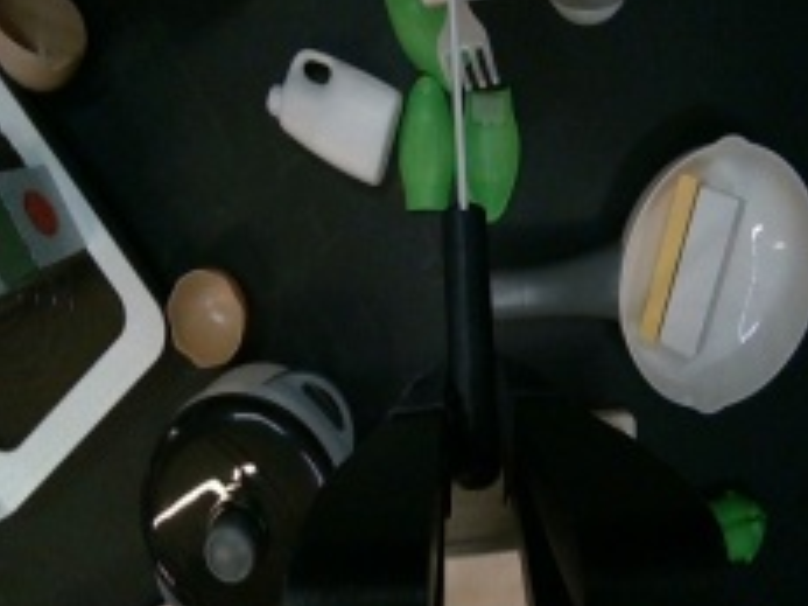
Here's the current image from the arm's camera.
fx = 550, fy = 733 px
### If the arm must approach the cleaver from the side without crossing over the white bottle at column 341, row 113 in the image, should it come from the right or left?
right

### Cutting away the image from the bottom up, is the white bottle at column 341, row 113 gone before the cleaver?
no

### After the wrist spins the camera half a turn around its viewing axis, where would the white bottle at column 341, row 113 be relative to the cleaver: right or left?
right

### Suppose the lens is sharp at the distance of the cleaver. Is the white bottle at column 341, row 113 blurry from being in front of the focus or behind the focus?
behind the focus

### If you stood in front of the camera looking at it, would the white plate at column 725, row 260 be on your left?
yes

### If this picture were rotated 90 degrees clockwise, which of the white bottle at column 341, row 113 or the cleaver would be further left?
the cleaver

